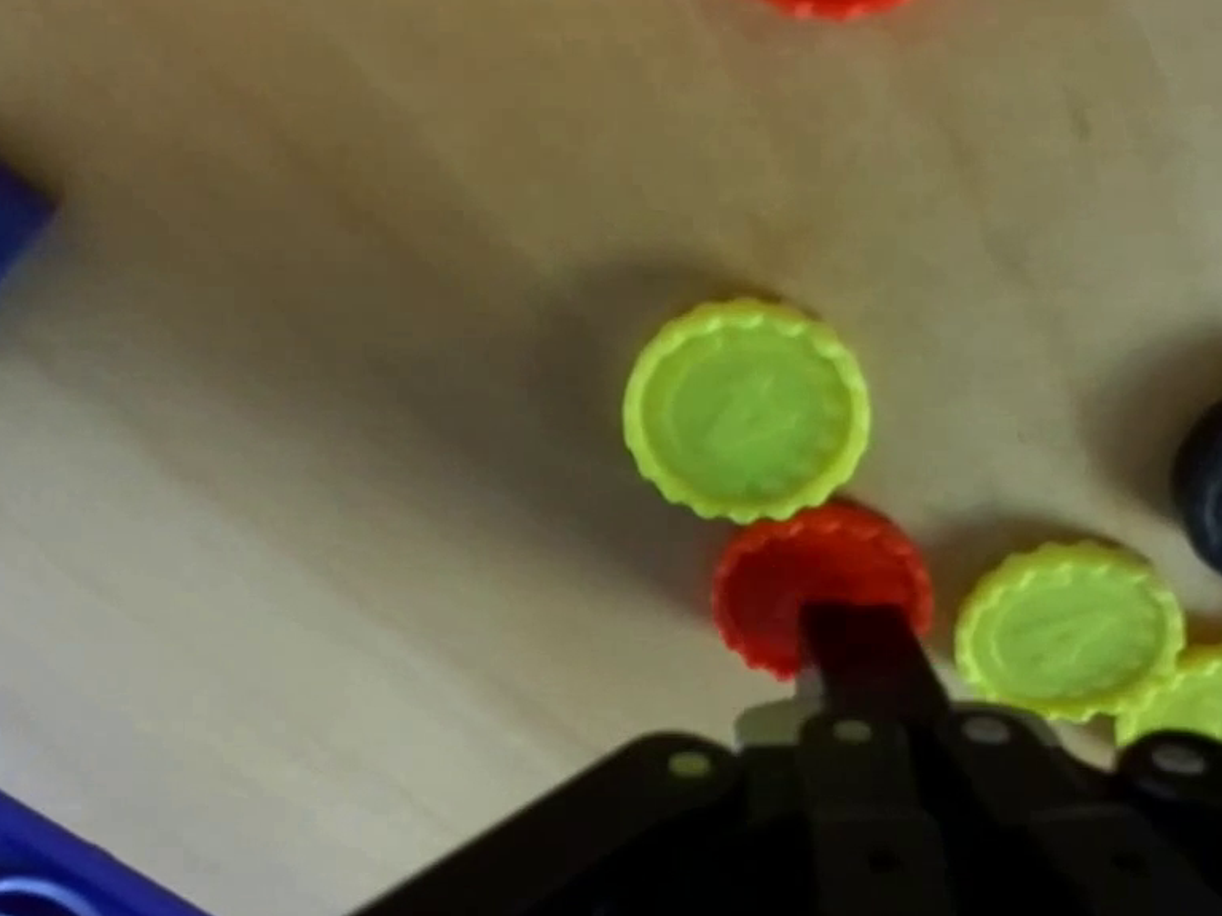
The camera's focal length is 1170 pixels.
Question: At which pixel can you see a red circle, and how far away, in centimeters? (Use "none" if it's out of view.)
Answer: (767, 585), 16.8 centimeters

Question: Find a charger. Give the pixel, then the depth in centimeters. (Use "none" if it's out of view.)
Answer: none

